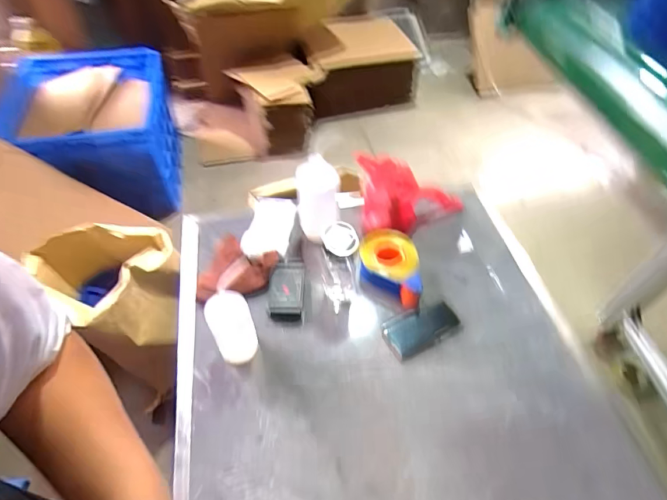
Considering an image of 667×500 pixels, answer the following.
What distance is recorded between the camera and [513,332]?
804 millimetres

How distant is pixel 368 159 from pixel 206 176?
1010mm

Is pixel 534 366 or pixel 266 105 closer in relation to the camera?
pixel 534 366

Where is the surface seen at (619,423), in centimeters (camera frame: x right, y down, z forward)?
(52.3, 31.8, 71.3)

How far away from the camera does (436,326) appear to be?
0.833 meters

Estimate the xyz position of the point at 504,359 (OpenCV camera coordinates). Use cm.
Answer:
(33.2, 21.3, 77.2)

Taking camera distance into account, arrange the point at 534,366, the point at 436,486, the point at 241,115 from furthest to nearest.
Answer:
1. the point at 241,115
2. the point at 534,366
3. the point at 436,486

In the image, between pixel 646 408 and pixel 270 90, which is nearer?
pixel 646 408

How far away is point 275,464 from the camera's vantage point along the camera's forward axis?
2.233ft

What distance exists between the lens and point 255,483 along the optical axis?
0.667 meters

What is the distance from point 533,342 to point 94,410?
0.744 meters

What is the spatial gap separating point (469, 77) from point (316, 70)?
85.6 cm

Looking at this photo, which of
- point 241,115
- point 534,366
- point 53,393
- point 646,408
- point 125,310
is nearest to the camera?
point 53,393

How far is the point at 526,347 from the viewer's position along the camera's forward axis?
78.5 centimetres

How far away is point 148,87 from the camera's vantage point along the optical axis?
5.155 feet

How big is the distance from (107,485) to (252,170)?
1.571 metres

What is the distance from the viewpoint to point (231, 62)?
177.6 centimetres

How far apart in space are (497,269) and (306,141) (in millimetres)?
1153

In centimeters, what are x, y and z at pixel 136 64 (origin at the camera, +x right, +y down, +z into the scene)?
(-75.9, -71.7, 163.4)

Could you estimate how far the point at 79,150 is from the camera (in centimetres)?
131.6

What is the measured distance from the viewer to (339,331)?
833 mm

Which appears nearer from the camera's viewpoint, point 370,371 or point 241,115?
point 370,371

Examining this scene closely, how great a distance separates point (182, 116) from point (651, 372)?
2.060m
